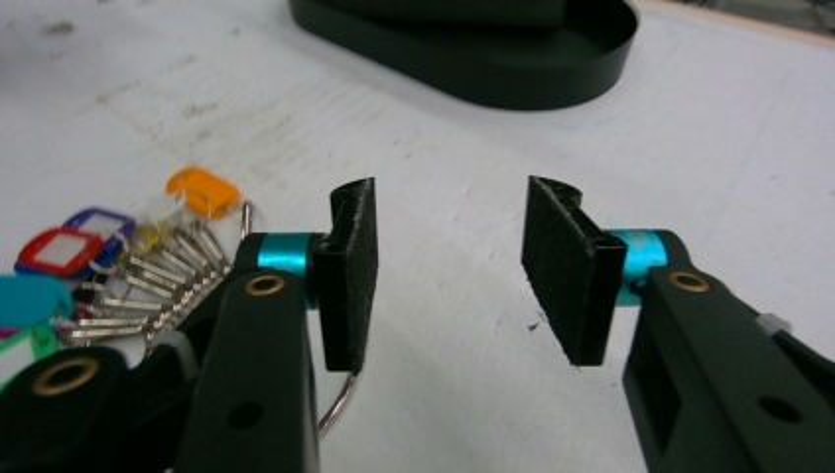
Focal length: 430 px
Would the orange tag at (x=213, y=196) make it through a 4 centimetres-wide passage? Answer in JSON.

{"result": true}

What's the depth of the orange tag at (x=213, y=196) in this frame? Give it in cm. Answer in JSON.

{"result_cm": 21.7}

